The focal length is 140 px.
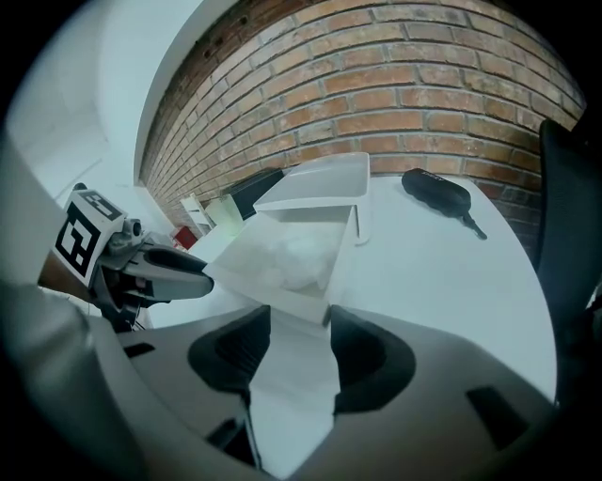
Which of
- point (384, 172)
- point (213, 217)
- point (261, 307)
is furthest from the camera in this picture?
point (384, 172)

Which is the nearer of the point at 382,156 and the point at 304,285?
the point at 304,285

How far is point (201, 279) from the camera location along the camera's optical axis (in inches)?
5.43

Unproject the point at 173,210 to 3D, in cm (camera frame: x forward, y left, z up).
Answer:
(135.6, 154.6, 33.7)

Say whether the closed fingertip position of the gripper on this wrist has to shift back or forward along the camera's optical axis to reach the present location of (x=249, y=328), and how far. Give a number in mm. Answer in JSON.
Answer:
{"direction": "back", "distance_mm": 36}

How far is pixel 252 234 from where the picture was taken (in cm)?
21.6

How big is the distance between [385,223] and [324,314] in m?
0.212

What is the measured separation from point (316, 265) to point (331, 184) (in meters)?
0.139

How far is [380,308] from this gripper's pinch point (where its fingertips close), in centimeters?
10.5

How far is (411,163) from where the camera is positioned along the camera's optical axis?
1.004ft

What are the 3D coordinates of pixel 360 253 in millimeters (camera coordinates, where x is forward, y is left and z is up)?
(203, -89, -22)

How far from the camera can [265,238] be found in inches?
9.16

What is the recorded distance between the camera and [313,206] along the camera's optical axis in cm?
19.3

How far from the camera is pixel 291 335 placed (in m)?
0.147

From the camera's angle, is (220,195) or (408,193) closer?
(408,193)

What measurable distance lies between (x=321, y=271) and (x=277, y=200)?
5.22 inches

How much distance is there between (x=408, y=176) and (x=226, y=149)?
667mm

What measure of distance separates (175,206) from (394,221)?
1.860m

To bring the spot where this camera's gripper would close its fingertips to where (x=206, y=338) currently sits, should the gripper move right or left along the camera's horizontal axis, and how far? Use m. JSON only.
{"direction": "left", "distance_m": 0.035}

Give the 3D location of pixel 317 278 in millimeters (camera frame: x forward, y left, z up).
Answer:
(150, -17, -43)

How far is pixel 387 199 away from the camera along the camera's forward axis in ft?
0.923

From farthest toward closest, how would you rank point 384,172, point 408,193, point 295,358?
1. point 384,172
2. point 408,193
3. point 295,358

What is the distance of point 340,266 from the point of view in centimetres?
12.5

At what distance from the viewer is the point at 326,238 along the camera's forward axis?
0.186m

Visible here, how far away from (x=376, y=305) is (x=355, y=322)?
3.89 inches

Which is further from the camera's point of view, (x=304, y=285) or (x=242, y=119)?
(x=242, y=119)

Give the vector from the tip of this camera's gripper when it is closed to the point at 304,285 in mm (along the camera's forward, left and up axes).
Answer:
(42, -10, 3)
